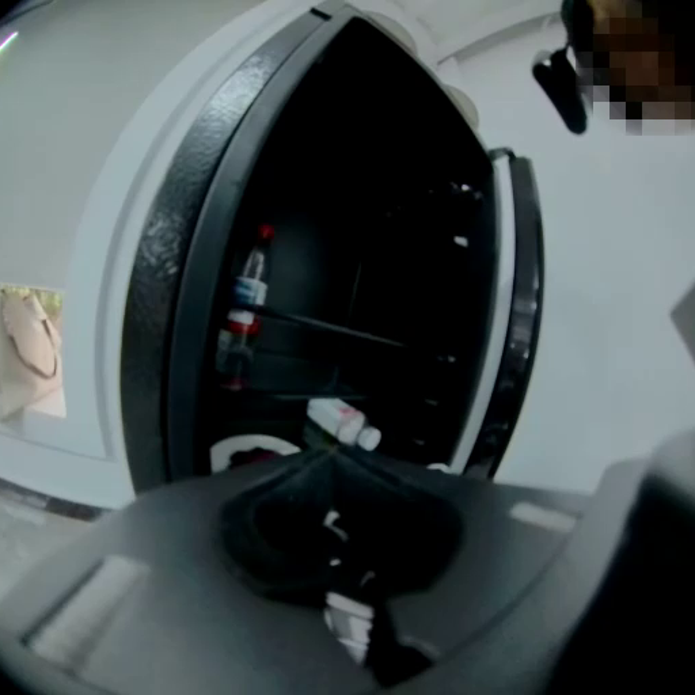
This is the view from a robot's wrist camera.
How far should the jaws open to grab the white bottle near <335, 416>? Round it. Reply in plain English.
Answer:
Measured across, the white bottle near <335, 416> comes to 3 in.
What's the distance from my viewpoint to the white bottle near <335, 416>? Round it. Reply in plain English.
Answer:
The range from the camera to the white bottle near <335, 416> is 15 in.
